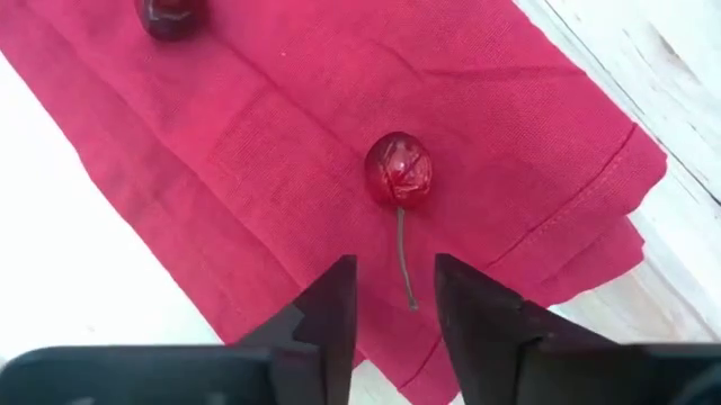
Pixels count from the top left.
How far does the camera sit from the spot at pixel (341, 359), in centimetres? About 7.3 cm from the camera.
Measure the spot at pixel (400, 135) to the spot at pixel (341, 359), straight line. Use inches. The distance is about 2.4 in.
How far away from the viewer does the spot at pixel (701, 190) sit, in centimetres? About 12.5 cm.
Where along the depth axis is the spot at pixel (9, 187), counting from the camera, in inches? It's roughly 5.3 in from the lens.
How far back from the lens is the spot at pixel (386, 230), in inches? Estimated at 4.5 in.
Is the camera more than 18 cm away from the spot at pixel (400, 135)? no
